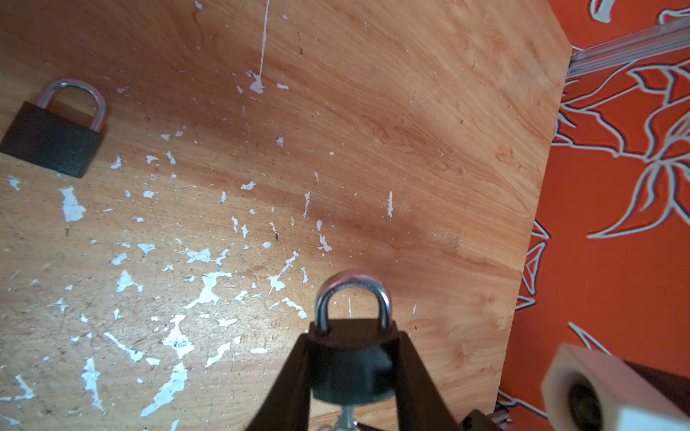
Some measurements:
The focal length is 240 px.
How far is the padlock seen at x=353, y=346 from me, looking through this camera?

79 mm

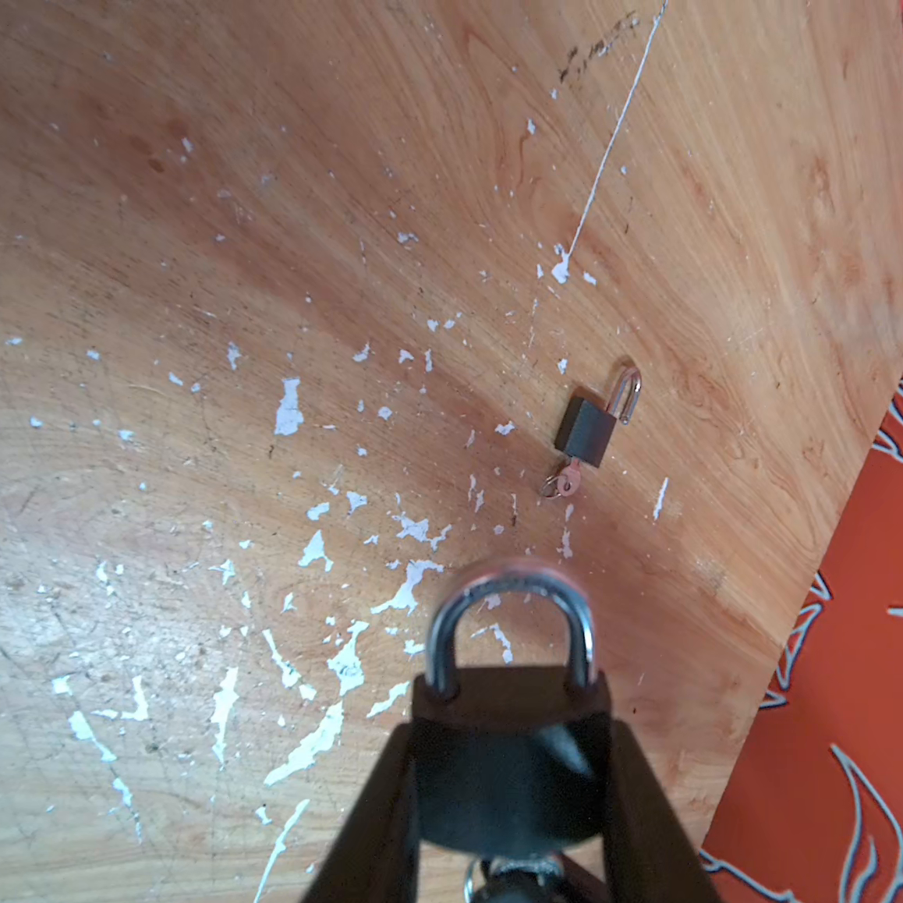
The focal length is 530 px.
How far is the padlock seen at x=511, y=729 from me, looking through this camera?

80 mm

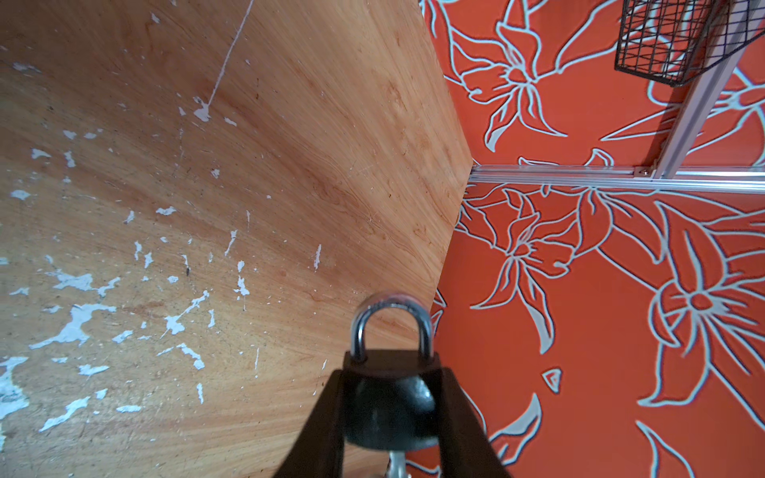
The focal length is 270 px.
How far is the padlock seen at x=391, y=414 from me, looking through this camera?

81 mm

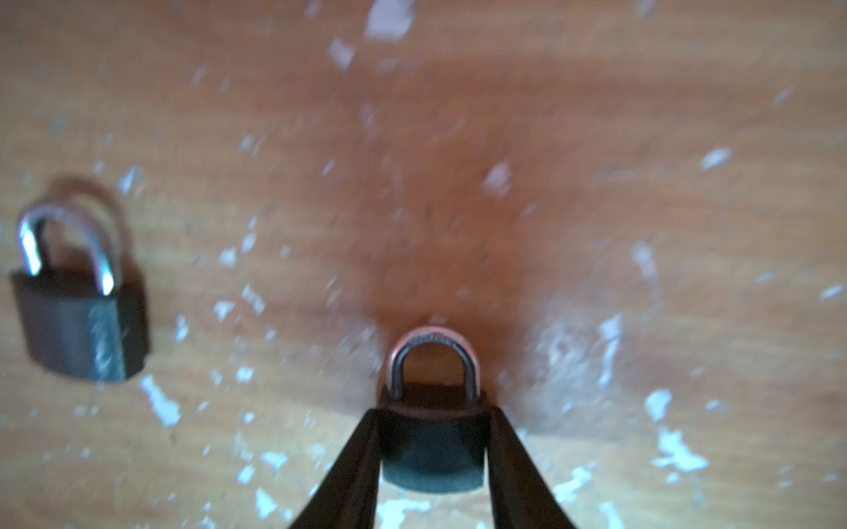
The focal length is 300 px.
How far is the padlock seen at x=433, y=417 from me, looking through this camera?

83 mm

